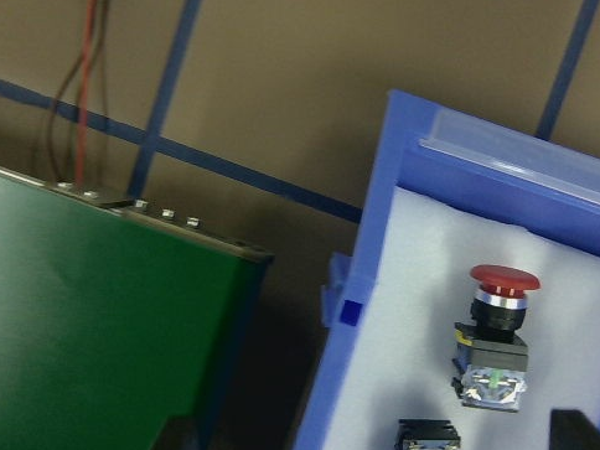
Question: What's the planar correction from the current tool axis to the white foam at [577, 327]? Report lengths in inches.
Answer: right 5.5 in and down 1.1 in

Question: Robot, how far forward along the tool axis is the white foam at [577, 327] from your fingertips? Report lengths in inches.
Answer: around 7.5 in

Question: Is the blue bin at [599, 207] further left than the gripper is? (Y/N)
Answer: N

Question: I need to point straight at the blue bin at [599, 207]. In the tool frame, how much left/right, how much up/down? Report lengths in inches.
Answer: right 5.3 in and up 1.9 in

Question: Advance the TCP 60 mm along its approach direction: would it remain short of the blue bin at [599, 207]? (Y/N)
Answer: Y

